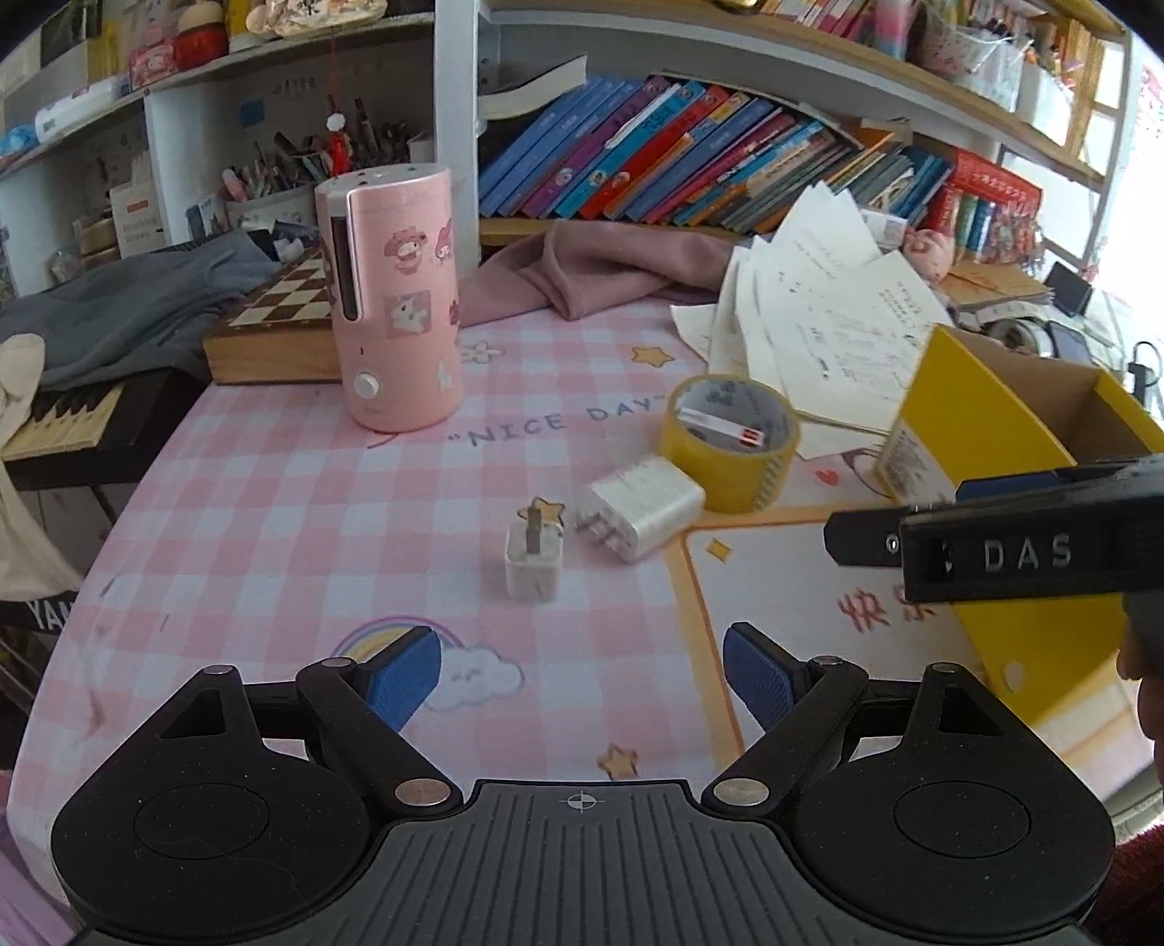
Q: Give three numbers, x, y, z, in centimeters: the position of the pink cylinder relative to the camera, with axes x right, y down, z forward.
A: (-10.9, -11.6, 28.2)
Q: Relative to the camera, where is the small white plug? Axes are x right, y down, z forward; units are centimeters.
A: (-2.2, 2.8, 24.1)
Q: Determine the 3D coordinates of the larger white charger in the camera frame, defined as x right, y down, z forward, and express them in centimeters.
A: (2.8, 0.2, 27.3)
